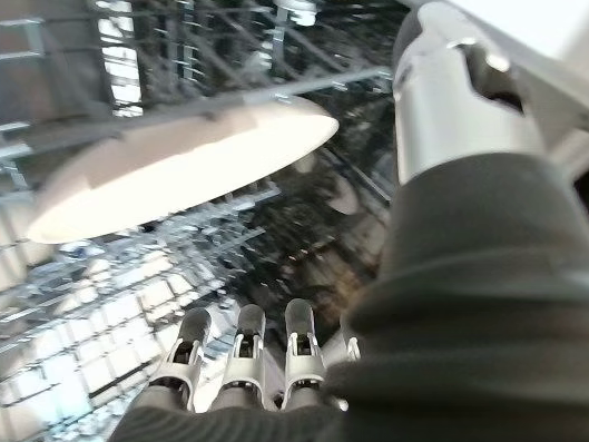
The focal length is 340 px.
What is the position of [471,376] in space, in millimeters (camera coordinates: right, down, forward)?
(23, 20, 46)

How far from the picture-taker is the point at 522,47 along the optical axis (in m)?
0.14

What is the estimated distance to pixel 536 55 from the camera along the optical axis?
0.13 m

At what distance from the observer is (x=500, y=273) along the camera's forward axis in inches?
1.85

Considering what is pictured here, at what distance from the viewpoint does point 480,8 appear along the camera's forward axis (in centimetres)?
13.9

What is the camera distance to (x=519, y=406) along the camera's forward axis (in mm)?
44

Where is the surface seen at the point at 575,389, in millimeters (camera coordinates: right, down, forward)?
(33, 20, 43)

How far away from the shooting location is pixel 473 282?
0.157 feet

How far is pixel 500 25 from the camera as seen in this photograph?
137mm

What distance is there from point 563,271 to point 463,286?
0.038 feet

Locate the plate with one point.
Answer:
(177, 170)

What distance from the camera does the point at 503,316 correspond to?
48 millimetres

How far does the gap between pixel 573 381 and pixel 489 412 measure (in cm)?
1.0
